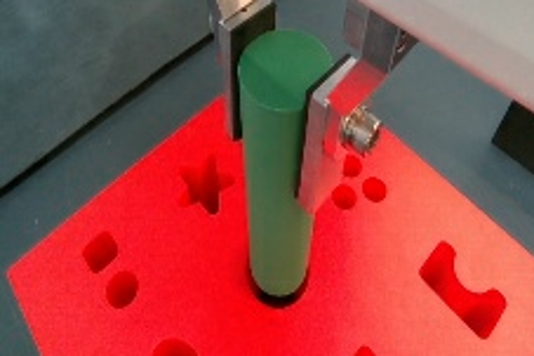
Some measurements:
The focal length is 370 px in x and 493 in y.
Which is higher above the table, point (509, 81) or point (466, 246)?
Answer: point (509, 81)
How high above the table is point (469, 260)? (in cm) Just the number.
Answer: 5.0
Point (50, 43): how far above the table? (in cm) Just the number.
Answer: 4.9
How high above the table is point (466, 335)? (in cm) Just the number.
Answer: 4.9
